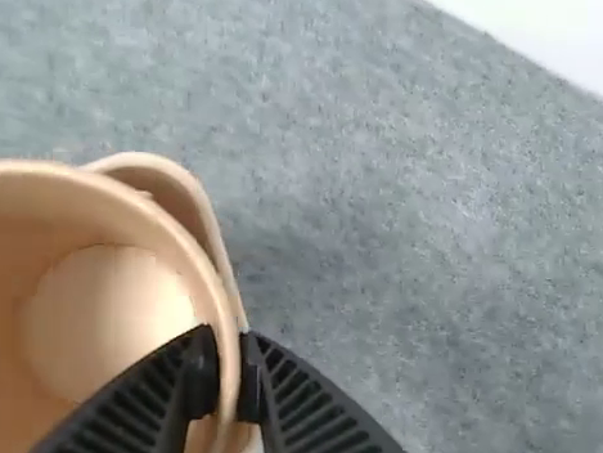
Camera-to-surface at [45, 75] range? Reply in plain English.
Answer:
The camera is 12.1 in from the surface at [45, 75].
Camera-to-surface at [400, 258] range? Reply in plain English.
Answer:
The camera is 12.2 in from the surface at [400, 258].
Camera-to-surface at [421, 326] range? Reply in plain English.
Answer:
The camera is 11.9 in from the surface at [421, 326].
Camera-to-surface at [377, 63] range? Reply in plain English.
Answer:
The camera is 13.4 in from the surface at [377, 63].
Camera-to-surface at [107, 360] range? Reply in plain English.
Answer:
The camera is 7.4 in from the surface at [107, 360].
Camera-to-surface at [589, 277] range? Reply in plain English.
Answer:
The camera is 12.8 in from the surface at [589, 277].
How far apart are the surface at [107, 360] and the surface at [223, 107] in real space, point to point? Reply in plain English.
Answer:
Looks like 6.8 in.
